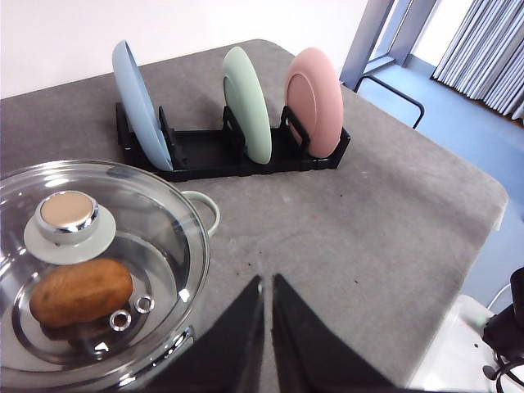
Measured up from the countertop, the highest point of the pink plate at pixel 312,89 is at 201 mm.
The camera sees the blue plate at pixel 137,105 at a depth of 497 mm.
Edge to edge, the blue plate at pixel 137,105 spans 37 mm.
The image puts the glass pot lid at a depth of 298 mm.
